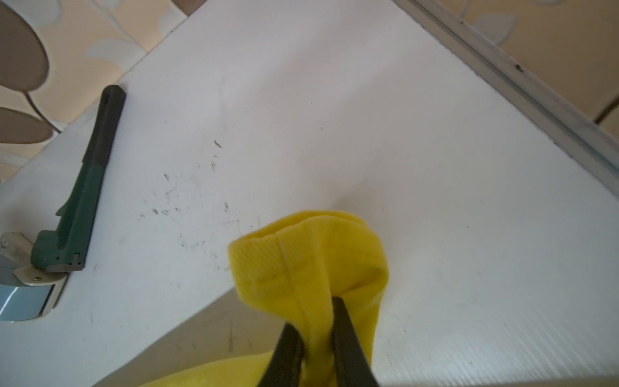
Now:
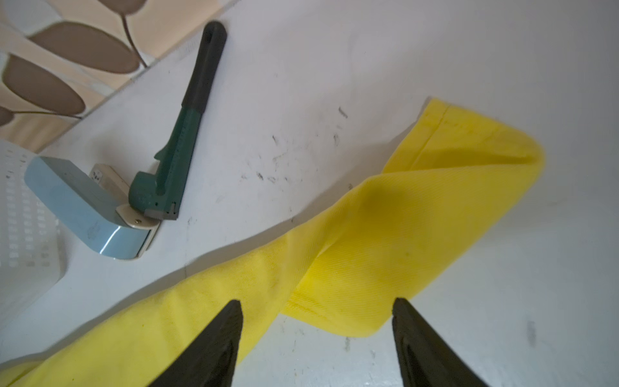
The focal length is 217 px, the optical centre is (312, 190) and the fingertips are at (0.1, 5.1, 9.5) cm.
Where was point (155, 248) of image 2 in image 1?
[63, 302]
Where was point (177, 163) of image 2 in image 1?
[79, 216]
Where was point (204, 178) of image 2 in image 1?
[109, 224]
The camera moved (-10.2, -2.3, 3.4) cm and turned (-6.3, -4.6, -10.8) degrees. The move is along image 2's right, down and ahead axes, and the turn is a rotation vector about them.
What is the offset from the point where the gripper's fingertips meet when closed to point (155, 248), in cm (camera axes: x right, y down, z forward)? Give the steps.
In image 1: (63, 302)
Lens distortion: small
Corrected for the turn = (63, 302) rotated by (6.3, 4.6, 10.8) degrees = (96, 225)
Shift in x = 96 - 155 = -59 px
Pixels from centre = 96 - 312 = -216 px
Depth = (focal length * move right - pixels from centre * move ahead) / shift = (217 * (-10.2) - (-216) * 3.4) / (-59) = (-2213.4 - (-734.4)) / (-59) = -1479 / (-59) = 25.1 cm
Right of the camera ≈ -18.3 cm
Down from the camera ≈ 6.3 cm
Offset = (right, down, depth) - fingertips = (-18.3, 6.3, 25.1) - (0.1, 5.1, 9.5) = (-18.4, 1.2, 15.6) cm
Between the fingers? no
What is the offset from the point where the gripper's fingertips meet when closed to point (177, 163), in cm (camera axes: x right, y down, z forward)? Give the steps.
In image 1: (79, 216)
Lens distortion: small
Corrected for the turn = (79, 216) rotated by (6.3, 4.6, 10.8) degrees = (114, 152)
Shift in x = 114 - 177 = -63 px
Pixels from centre = 114 - 312 = -198 px
Depth = (focal length * move right - pixels from centre * move ahead) / shift = (217 * (-10.2) - (-198) * 3.4) / (-63) = (-2213.4 - (-673.2)) / (-63) = -1540.2 / (-63) = 24.4 cm
Right of the camera ≈ -15.2 cm
Down from the camera ≈ -2.8 cm
Offset = (right, down, depth) - fingertips = (-15.2, -2.8, 24.4) - (0.1, 5.1, 9.5) = (-15.3, -7.9, 14.9) cm
Between the fingers? no
